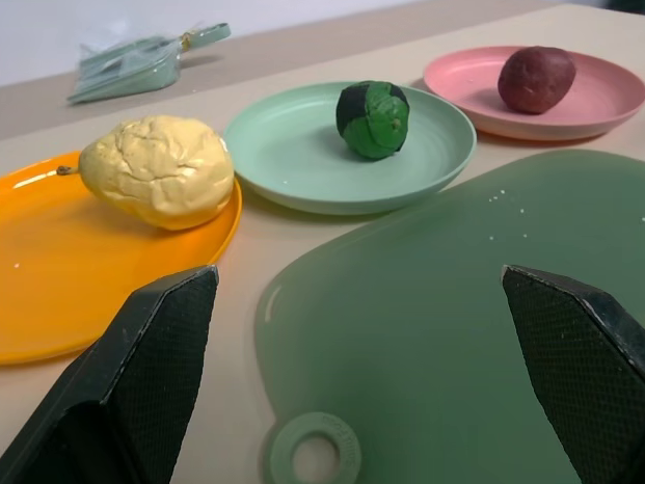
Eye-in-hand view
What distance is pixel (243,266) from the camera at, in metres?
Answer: 0.236 m.
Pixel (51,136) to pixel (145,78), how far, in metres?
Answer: 0.126 m.
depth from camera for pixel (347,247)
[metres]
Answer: 0.241 m.
